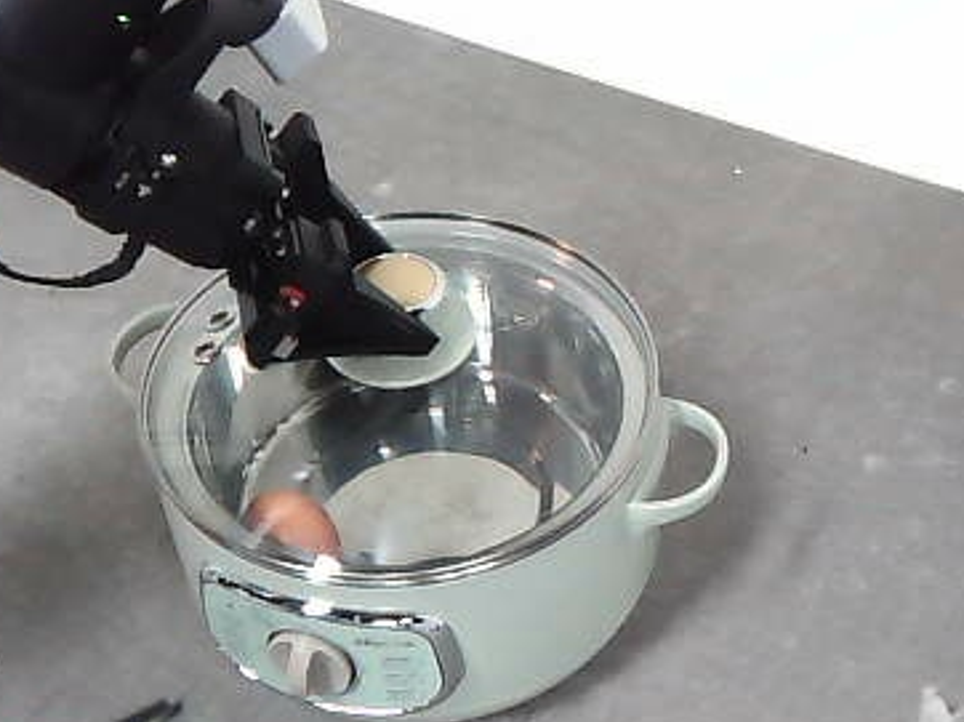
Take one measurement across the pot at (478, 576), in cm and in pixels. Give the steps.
Physical size ≈ 23.0 cm
Edges: (178, 559), (657, 386)
Apparent size = √((657 - 178)² + (559 - 386)²) = 509 px
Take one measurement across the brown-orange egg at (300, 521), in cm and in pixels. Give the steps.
Physical size ≈ 4.6 cm
Edges: (251, 502), (338, 536)
Apparent size = √((338 - 251)² + (536 - 502)²) = 93 px
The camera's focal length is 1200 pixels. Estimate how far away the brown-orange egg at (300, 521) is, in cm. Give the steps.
Depth = focal length × physical size / apparent size = 1200 × 4.6 / 93 = 59.4 cm
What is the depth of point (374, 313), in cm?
50.7
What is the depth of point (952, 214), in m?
0.84
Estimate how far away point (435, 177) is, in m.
0.87
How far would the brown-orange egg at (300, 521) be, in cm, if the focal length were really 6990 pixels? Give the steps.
Depth = focal length × physical size / apparent size = 6990 × 4.6 / 93 = 345.7 cm
